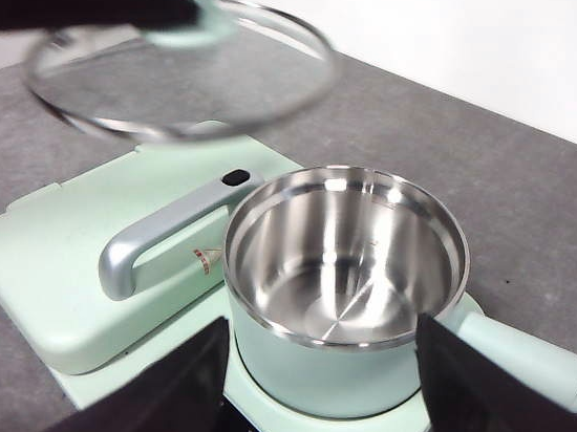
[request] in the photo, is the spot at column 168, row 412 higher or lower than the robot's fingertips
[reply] In the photo, the spot at column 168, row 412 appears lower than the robot's fingertips.
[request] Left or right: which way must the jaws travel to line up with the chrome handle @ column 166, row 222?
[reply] I'm going with left.
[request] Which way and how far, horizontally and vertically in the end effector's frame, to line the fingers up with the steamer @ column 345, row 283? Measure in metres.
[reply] The gripper should go 0.018 m right and 0.110 m down.
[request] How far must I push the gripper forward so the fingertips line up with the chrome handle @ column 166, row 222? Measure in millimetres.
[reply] 206 mm along the approach axis.
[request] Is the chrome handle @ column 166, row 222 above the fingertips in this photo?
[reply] Yes.
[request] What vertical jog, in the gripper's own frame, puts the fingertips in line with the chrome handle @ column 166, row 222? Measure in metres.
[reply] Go 0.052 m down.
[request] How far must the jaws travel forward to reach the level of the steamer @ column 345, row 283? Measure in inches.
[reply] Estimated 8.7 in.
